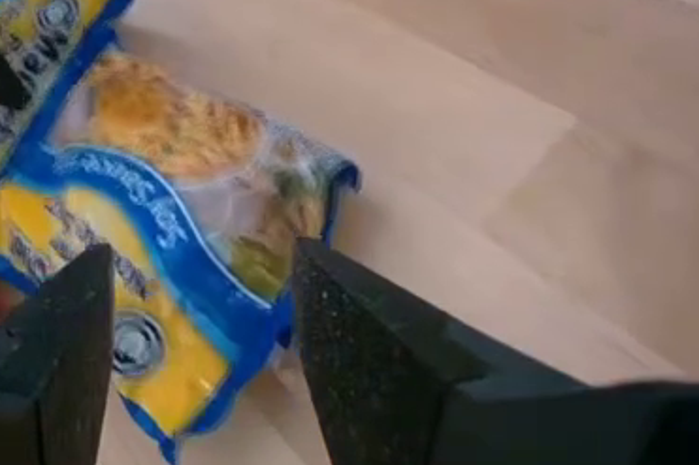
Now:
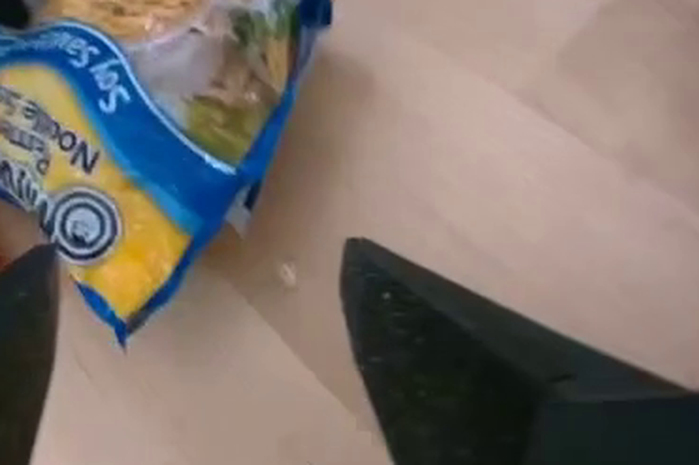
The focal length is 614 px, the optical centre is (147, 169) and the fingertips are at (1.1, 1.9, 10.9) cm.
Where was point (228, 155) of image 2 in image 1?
[266, 292]
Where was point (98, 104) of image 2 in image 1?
[157, 239]
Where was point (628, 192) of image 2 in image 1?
[571, 312]
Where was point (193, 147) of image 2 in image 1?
[235, 282]
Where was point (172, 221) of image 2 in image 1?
[213, 347]
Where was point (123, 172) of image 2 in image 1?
[172, 299]
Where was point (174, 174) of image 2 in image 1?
[218, 305]
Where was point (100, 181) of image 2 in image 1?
[150, 306]
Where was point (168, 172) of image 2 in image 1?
[213, 303]
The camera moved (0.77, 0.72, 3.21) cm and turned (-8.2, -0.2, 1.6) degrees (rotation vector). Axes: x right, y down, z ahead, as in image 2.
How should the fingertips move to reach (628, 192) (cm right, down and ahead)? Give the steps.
Match in image 1: (571, 312)
Lens distortion: small
With the camera's turn undone = (571, 312) rotated by (8.2, 0.2, -1.6) degrees = (568, 210)
Disparity in x = 568 - 628 = -60 px
Pixels from centre = 568 - 147 = 421 px
Depth = (focal length × move right - pixels from centre × move ahead) / disparity = (614 × 0.77 - 421 × 3.21) / (-60) = (472.78 - 1351.41) / (-60) = -878.63 / (-60) = 14.6 cm
Right of the camera ≈ 11.6 cm
Down from the camera ≈ 0.6 cm
From the fingertips = (right, down, depth) - fingertips = (11.6, 0.6, 14.6) - (1.1, 1.9, 10.9) = (10.5, -1.3, 3.7) cm
If I closed now, would that point be between the fingertips? no
